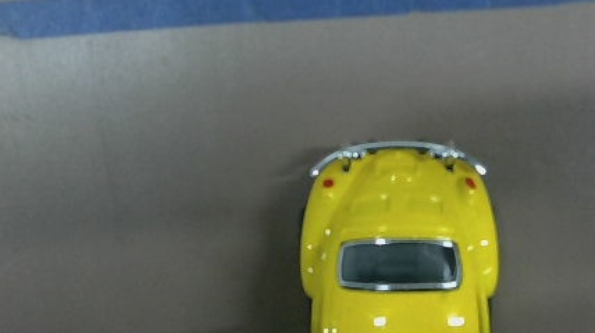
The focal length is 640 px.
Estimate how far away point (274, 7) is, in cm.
16.3
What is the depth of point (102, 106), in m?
0.171
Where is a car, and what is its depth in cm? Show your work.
Position in the image: (401, 279)
Endpoints: (312, 313), (488, 313)
Apparent size = 488 − 312 = 176 px
True size ≈ 3.9 cm
Depth = focal length × true size ÷ apparent size = 640 × 3.9 ÷ 176 = 14.2 cm
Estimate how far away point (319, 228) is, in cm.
14.8
